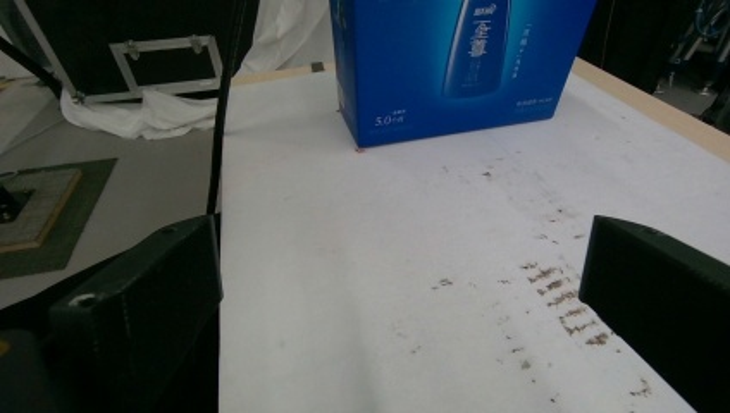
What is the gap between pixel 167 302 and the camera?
0.070m

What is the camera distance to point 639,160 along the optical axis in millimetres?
386

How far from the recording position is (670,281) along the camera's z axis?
72 mm

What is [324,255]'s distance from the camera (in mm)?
302

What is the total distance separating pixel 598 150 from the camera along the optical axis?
40.2cm

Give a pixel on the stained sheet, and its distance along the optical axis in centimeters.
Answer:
(448,258), 29.6 centimeters

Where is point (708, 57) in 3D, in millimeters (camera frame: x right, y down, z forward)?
(1919, -827, 2079)

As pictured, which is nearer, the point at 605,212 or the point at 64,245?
the point at 605,212

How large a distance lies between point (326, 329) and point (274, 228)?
111 mm

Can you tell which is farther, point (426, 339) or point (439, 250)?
point (439, 250)

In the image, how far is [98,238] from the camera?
1.230 metres

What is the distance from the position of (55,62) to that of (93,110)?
0.752 feet

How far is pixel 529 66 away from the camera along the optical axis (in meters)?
0.395

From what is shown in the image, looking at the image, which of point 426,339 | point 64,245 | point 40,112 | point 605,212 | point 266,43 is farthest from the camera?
point 40,112

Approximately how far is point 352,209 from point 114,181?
4.838ft

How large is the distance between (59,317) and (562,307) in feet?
0.925

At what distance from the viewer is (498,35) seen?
1.193 feet

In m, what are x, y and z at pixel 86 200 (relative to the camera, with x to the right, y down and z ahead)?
(-1.029, -0.020, 1.377)
